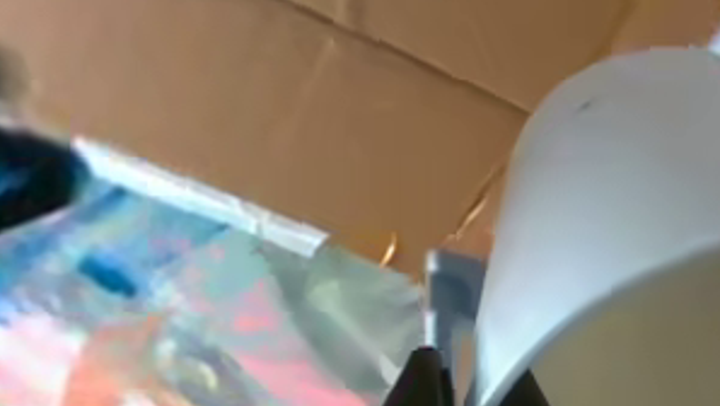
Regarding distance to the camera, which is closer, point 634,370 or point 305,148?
point 634,370

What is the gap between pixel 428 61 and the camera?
608 mm

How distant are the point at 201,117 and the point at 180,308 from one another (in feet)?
0.78

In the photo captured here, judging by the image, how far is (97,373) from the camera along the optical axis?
2.966 ft

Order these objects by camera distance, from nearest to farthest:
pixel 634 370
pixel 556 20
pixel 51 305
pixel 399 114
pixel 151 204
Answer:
pixel 634 370, pixel 556 20, pixel 399 114, pixel 151 204, pixel 51 305

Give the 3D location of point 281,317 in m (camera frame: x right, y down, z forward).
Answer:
(-0.075, 0.112, 0.813)

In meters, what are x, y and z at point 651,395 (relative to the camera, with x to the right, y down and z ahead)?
(0.043, 0.028, 0.115)

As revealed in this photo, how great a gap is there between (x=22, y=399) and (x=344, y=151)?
52.2 cm

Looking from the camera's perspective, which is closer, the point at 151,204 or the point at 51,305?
the point at 151,204

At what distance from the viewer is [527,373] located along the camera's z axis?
0.09m

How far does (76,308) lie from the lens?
0.84 meters

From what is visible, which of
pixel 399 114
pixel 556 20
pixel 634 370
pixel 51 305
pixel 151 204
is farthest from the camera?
pixel 51 305

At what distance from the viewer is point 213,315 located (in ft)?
2.71

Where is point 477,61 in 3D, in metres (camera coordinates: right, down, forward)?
(0.092, -0.111, 0.600)

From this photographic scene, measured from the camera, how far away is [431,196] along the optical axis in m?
0.69

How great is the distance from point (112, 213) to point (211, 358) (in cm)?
20.4

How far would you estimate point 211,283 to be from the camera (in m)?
0.80

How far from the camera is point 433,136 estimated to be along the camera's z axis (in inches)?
25.62

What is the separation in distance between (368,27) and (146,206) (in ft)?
0.92

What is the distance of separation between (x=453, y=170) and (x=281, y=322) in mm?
261

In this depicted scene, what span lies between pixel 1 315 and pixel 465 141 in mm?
526

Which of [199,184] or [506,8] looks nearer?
[506,8]

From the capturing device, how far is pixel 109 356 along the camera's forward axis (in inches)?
34.80
